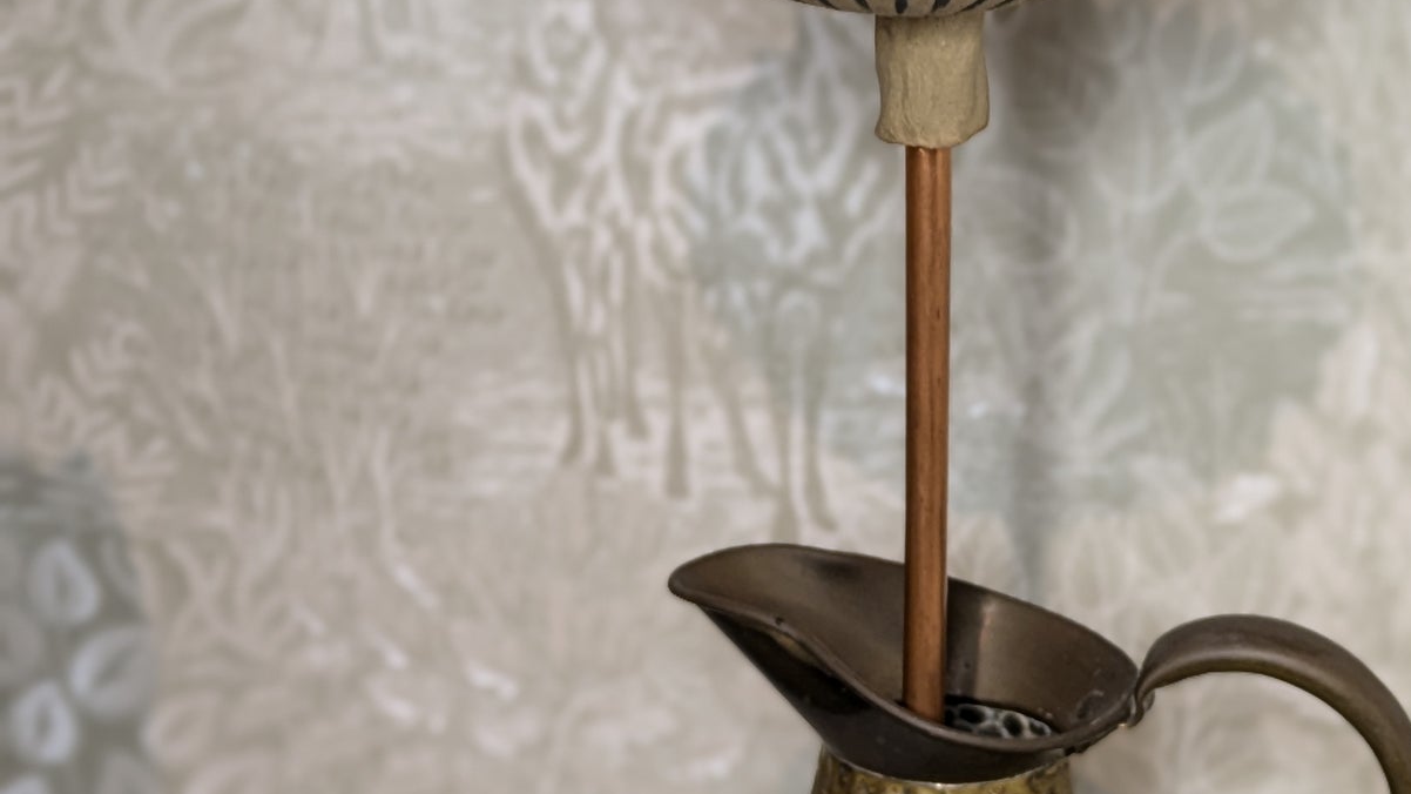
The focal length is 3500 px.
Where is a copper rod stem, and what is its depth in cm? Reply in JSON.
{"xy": [929, 431], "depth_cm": 77.5}
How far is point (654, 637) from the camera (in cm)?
94.3
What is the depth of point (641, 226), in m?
0.907
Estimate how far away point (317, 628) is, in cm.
95.4
